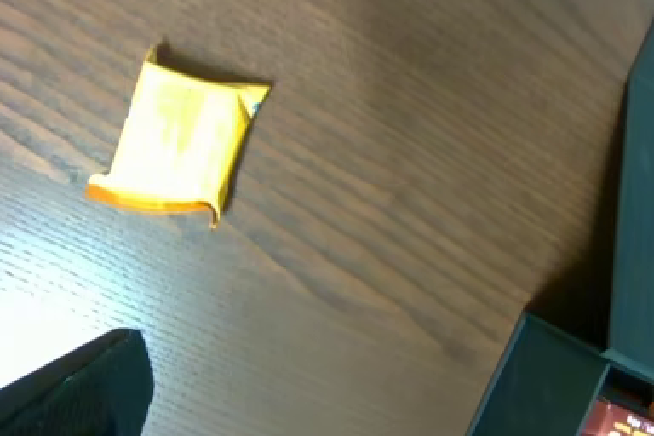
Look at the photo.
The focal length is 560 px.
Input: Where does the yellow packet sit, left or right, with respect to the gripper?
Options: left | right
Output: left
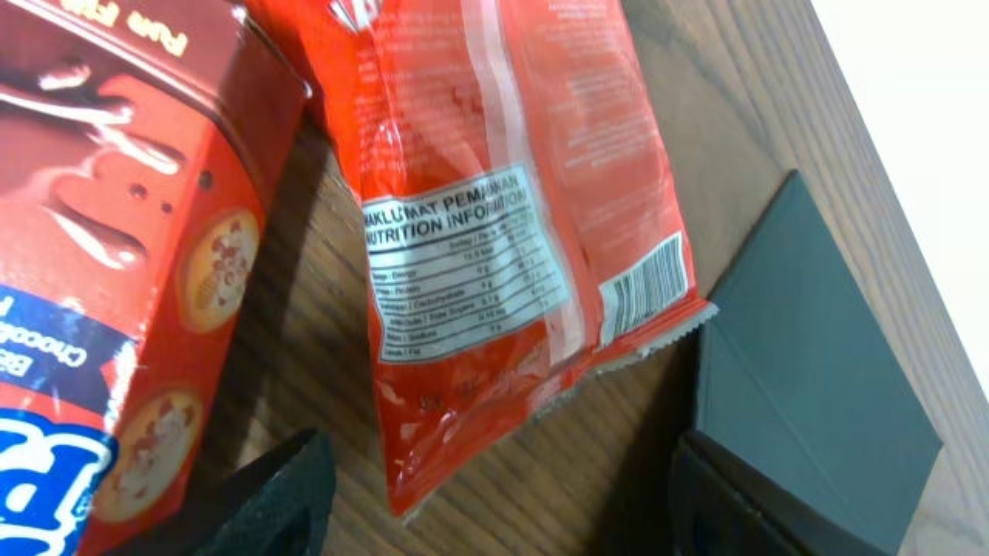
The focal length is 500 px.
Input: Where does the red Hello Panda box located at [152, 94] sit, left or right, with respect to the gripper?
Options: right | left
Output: left
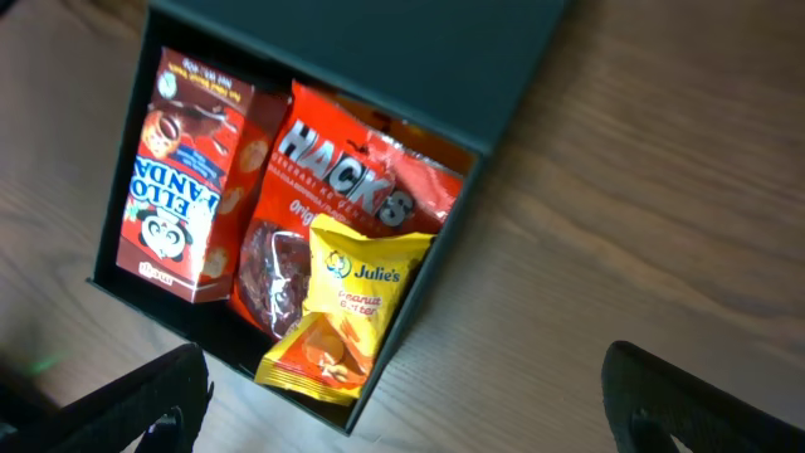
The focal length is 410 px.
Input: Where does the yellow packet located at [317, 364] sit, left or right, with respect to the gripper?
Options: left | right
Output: left
